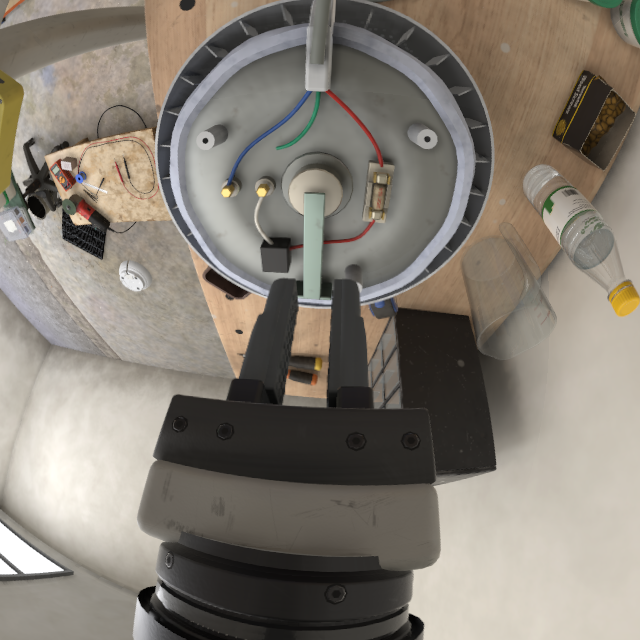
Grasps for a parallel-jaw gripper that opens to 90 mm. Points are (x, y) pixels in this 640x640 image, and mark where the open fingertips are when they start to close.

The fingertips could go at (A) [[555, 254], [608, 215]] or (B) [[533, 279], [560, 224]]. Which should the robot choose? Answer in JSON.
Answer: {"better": "A", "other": "finger_hits_object"}

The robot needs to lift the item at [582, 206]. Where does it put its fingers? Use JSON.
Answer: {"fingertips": [[557, 253], [604, 208]]}

